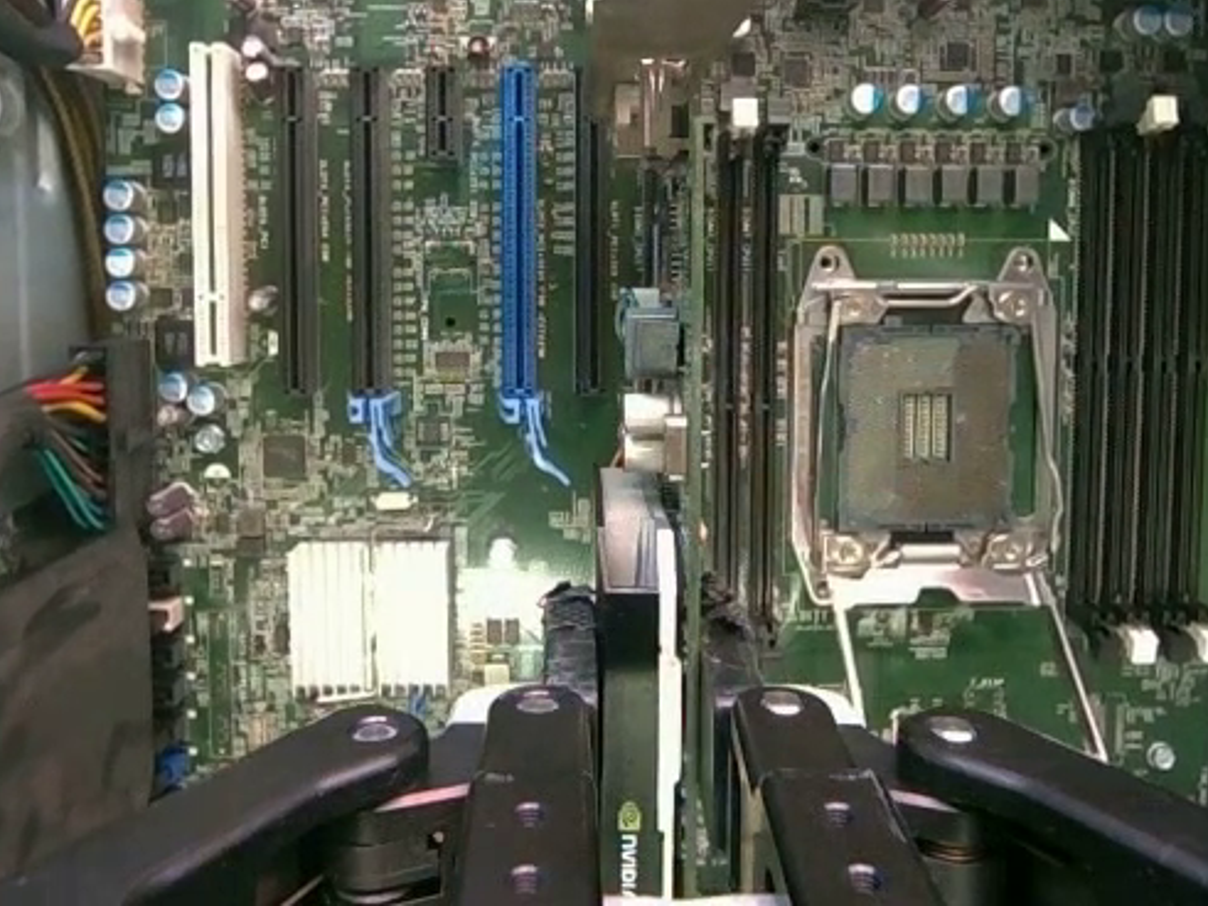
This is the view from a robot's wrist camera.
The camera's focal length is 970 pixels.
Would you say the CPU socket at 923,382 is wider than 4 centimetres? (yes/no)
yes
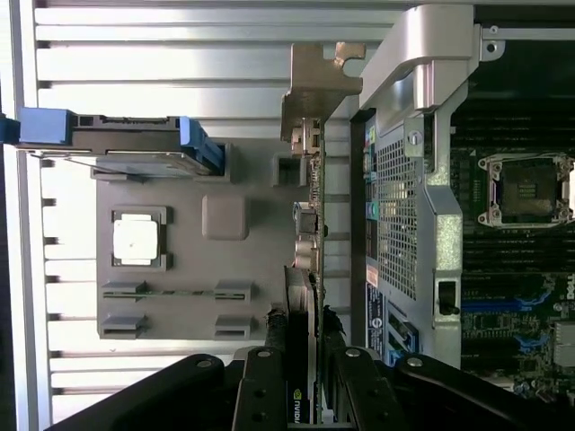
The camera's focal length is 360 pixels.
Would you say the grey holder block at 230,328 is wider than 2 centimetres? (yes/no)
yes
